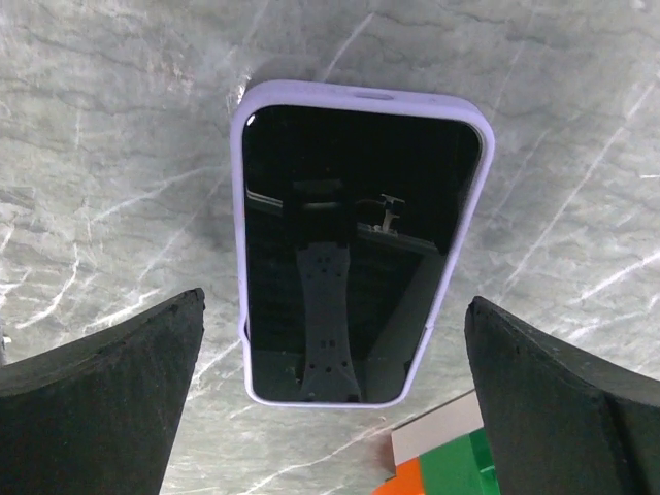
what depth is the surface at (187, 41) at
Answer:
4.8 inches.
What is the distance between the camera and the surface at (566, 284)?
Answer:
7.0 inches.
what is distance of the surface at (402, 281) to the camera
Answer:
6.4 inches.
